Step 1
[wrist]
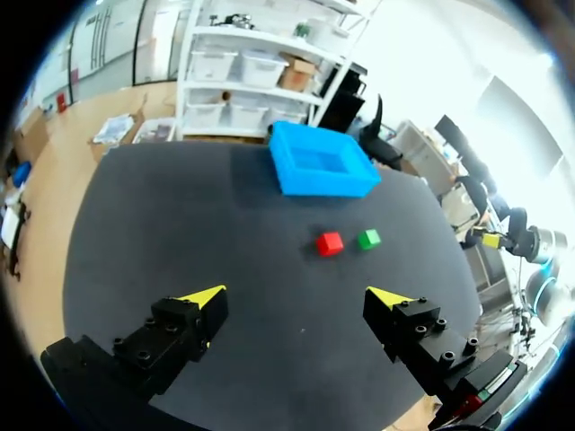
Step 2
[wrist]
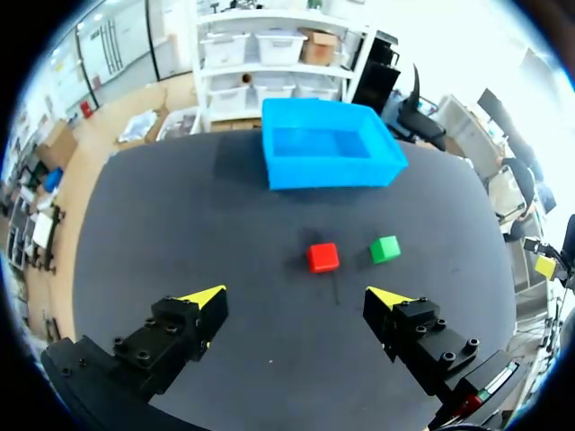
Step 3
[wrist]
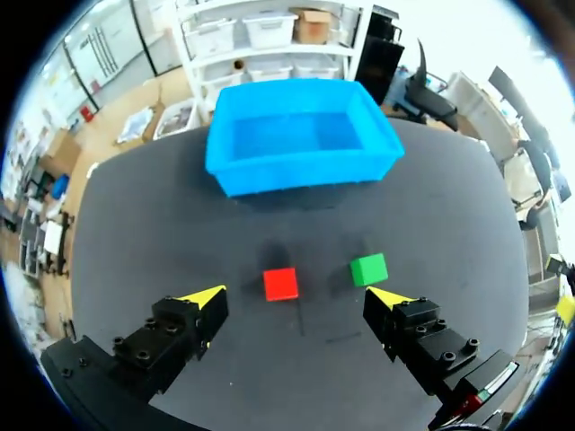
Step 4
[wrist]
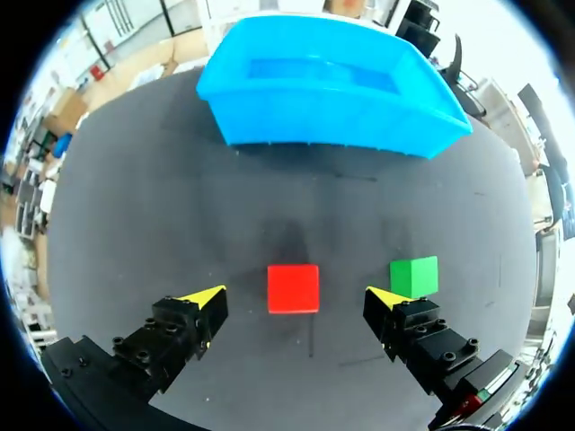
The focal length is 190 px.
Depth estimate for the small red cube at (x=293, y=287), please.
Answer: approx. 106 mm
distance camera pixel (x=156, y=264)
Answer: approx. 125 mm
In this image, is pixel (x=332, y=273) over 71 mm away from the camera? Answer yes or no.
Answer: yes
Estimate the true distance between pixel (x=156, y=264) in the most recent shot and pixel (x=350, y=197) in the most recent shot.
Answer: approx. 172 mm
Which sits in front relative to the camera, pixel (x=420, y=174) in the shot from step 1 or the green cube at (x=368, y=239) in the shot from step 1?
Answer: the green cube at (x=368, y=239) in the shot from step 1
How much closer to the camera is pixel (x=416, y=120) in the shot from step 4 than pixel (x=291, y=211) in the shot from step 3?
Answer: 124 mm
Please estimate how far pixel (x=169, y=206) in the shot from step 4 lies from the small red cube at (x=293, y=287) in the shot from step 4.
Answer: approx. 122 mm
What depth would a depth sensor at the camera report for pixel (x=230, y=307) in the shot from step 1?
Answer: approx. 221 mm
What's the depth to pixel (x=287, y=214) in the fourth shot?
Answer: approx. 144 mm
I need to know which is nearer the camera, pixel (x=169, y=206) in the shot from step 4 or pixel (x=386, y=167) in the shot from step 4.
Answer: pixel (x=169, y=206) in the shot from step 4
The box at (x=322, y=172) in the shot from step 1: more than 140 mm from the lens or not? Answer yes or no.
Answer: yes
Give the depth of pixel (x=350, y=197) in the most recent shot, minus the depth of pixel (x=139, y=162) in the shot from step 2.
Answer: -122 mm
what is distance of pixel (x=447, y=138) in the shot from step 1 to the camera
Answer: approx. 2042 mm
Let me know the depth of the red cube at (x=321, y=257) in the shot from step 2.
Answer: approx. 224 mm
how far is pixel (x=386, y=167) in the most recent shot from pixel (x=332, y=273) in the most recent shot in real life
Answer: approx. 111 mm
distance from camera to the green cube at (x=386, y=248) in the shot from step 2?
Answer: approx. 241 mm
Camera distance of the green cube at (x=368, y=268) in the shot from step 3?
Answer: approx. 186 mm
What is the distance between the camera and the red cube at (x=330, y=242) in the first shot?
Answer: approx. 306 mm
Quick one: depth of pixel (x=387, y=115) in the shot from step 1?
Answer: approx. 2039 mm
